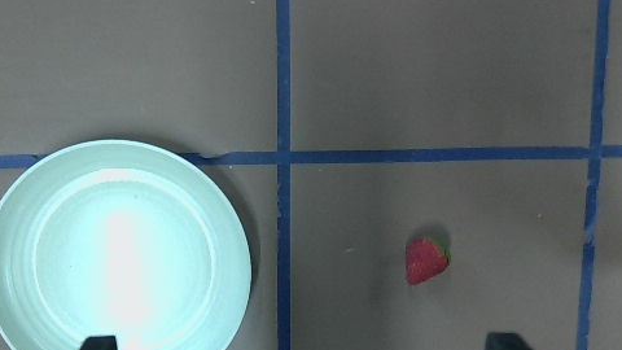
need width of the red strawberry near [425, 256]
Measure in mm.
33 mm
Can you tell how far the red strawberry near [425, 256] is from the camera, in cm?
45.8 cm
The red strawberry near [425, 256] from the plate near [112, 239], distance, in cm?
23.9 cm
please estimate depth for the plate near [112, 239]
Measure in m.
0.464 m
